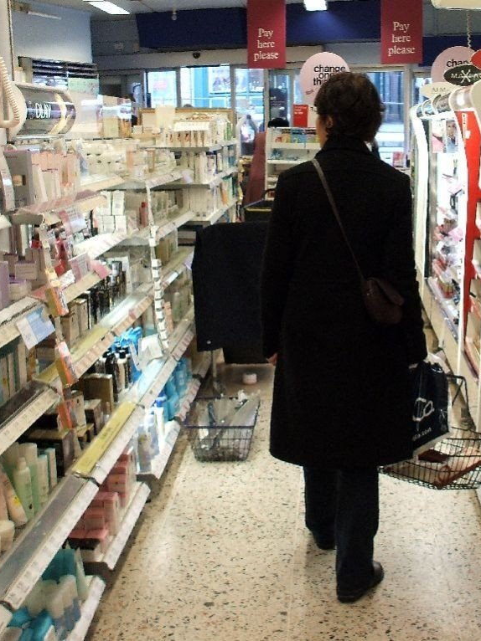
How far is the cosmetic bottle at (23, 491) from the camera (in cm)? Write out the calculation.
Endpoints: (22, 457), (28, 518)
Actual size ≈ 21.3 cm
Apparent size = sqrt((28 - 22)^2 + (518 - 457)^2) = 61 px
Focal length ≈ 820 px
Depth = focal length * actual size / apparent size = 820 * 21.3 / 61 = 286.3 cm
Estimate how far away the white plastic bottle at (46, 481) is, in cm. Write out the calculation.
Endpoints: (43, 453), (44, 503)
Actual size ≈ 18.3 cm
Apparent size = sqrt((44 - 43)^2 + (503 - 453)^2) = 50 px
Depth = focal length * actual size / apparent size = 820 * 18.3 / 50 = 300.1 cm
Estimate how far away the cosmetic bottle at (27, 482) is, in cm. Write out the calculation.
Endpoints: (22, 443), (27, 513)
Actual size ≈ 25.0 cm
Apparent size = sqrt((27 - 22)^2 + (513 - 443)^2) = 70 px
Depth = focal length * actual size / apparent size = 820 * 25.0 / 70 = 292.9 cm
